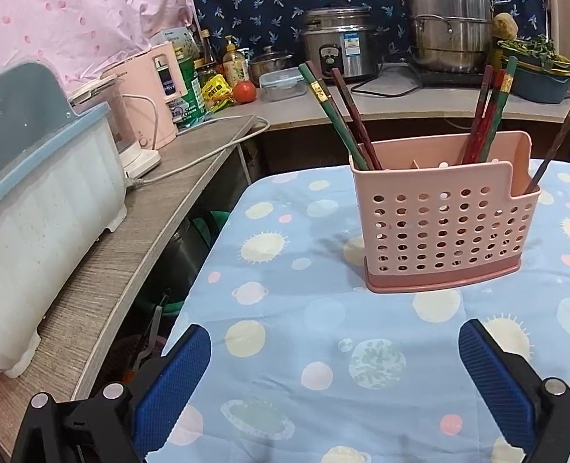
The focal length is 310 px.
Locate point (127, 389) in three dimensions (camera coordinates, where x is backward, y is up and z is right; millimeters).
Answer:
(-70, -43, -46)

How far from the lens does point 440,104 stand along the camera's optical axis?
25.06 inches

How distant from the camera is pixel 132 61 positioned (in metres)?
0.569

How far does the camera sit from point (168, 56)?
0.620m

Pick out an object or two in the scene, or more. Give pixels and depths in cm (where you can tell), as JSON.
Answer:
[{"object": "white cable", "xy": [200, 161]}, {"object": "pink appliance", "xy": [150, 104]}, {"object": "grey-lidded white bin", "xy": [14, 229]}, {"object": "wooden side counter", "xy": [130, 254], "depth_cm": 37.3}, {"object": "blue planet-print cloth", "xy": [331, 319], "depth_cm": 30.5}, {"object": "pink perforated utensil holder", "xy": [441, 223], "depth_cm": 24.8}]

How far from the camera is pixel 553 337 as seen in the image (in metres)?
0.199

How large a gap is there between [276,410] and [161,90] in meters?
0.724

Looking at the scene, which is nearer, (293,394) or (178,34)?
(293,394)

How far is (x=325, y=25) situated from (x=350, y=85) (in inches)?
8.37

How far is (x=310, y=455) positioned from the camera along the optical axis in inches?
7.98

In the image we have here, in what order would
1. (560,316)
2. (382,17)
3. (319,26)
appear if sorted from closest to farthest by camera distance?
(560,316) < (319,26) < (382,17)

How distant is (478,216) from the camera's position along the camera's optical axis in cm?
23.9

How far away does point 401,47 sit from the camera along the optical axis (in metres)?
1.024

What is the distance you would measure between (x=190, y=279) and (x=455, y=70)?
2.988ft

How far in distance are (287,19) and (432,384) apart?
1.281 m

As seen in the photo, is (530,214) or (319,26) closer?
(530,214)

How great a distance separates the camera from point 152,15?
839 millimetres

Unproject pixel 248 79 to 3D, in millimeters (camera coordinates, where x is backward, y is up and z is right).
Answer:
(-1059, 567, -153)
